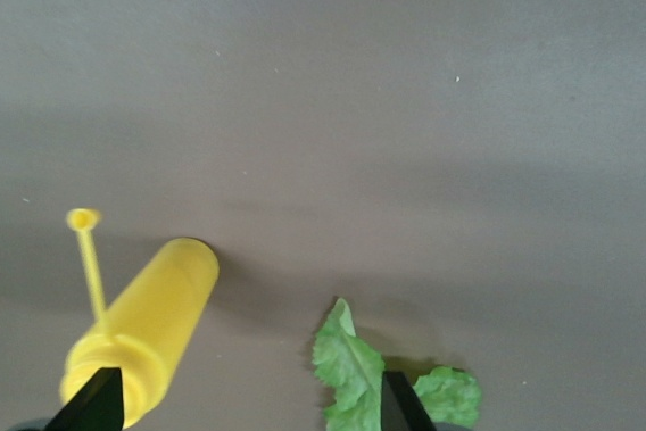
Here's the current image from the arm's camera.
From the camera's point of view, does the yellow squeeze bottle need to move closer or farther to get to the leaf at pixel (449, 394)? farther
In comparison with the leaf, is the yellow squeeze bottle positioned left or right in the photo? left
